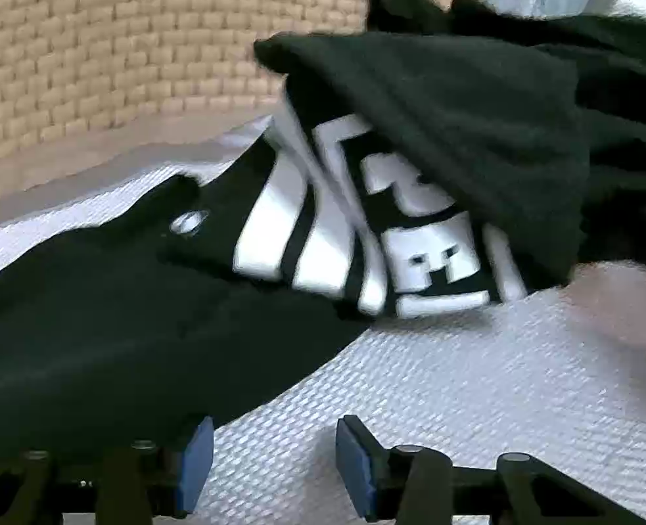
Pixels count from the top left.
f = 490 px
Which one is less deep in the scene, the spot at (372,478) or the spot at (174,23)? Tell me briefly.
I'd say the spot at (372,478).
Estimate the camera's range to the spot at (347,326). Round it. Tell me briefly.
The camera is 0.20 m from the spot at (347,326).
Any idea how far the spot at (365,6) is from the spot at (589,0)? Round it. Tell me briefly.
I'd say 0.21 m.
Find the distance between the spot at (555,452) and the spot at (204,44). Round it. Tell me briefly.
I get 0.30 m.
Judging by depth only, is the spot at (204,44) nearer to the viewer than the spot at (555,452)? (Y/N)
N
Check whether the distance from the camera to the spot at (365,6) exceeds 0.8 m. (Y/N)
N
